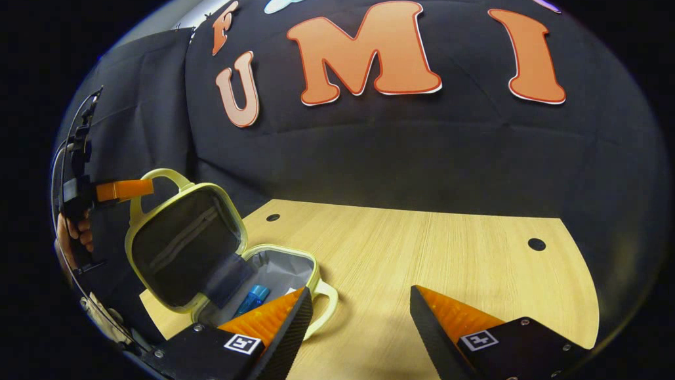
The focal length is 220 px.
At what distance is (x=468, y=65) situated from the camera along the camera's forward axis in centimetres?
29.7

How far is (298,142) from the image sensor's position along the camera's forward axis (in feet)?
2.03

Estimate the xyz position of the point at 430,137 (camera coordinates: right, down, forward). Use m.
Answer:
(0.211, -0.140, 0.438)

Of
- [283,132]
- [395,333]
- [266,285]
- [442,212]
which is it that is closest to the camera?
[395,333]

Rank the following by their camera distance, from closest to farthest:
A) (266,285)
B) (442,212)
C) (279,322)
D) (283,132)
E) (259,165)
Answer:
(279,322)
(266,285)
(442,212)
(283,132)
(259,165)

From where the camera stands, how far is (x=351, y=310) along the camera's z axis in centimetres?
33.2

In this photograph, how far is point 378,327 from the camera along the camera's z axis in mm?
286

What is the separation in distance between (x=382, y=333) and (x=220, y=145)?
3.048 ft

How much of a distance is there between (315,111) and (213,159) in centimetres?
64.4

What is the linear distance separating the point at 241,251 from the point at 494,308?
553 mm

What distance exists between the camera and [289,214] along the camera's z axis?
728mm

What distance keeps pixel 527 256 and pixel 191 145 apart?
1.37 metres

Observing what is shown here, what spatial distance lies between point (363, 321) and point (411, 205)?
0.39 meters

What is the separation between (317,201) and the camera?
743 millimetres

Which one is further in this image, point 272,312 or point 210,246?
point 210,246

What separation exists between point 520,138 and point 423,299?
46.2 centimetres

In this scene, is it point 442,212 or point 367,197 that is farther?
point 367,197

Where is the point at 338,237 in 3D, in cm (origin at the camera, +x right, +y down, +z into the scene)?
(0.1, 14.7, 55.8)

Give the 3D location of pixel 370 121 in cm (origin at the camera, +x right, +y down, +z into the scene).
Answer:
(7.6, -19.0, 48.2)

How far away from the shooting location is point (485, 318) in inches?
2.83

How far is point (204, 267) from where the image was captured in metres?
0.35

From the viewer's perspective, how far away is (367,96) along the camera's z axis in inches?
17.54

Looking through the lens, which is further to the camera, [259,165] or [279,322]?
[259,165]
